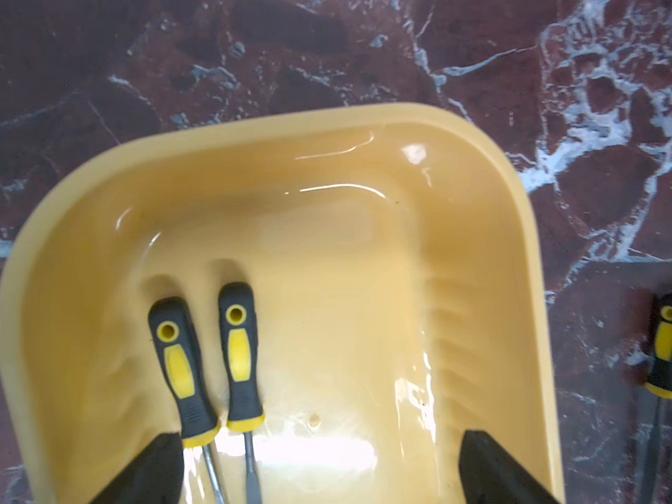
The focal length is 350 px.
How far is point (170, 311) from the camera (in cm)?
14.3
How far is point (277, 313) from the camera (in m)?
0.165
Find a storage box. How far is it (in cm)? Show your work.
Position in the image: (309, 123)
Endpoints: (0, 378), (547, 320)
Size in pixels = √((547 - 0)² + (378 - 320)²) = 550 px
Real size ≈ 16.5 cm
Distance from the camera = focal length · real size / size in pixels = 350 · 16.5 / 550 = 10.5 cm
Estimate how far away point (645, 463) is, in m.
0.238
